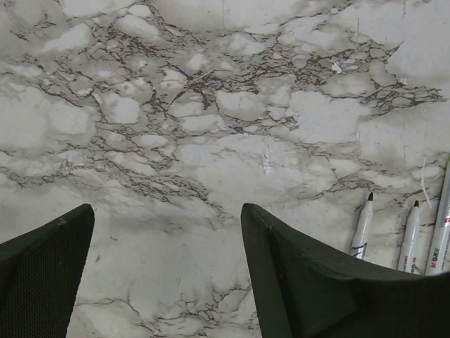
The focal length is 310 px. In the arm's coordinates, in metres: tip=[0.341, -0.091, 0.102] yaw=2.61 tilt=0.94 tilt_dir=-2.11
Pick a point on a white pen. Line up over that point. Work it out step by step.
White pen: at (363, 228)
Where the gripper would land: (170, 203)
Error right in the picture ≈ 0.148 m
Error up in the picture ≈ -0.019 m
Picture right, in the arm's axes = (cos(yaw), sin(yaw)) = (cos(2.61), sin(2.61)) = (-0.862, 0.507)
Picture up, in the arm's axes = (-sin(yaw), cos(yaw)) = (-0.507, -0.862)
Move = error right * picture right + error up * picture up = 0.148 * (-0.862, 0.507) + (-0.019) * (-0.507, -0.862) = (-0.118, 0.091) m
Goal = tip + move = (0.341, -0.091) + (-0.118, 0.091) = (0.223, 0.000) m
Distance to move = sqrt((-0.118)^2 + 0.091^2) = 0.149 m
Lined up before moving (within 0.02 m)? 0.149 >= 0.02, so no
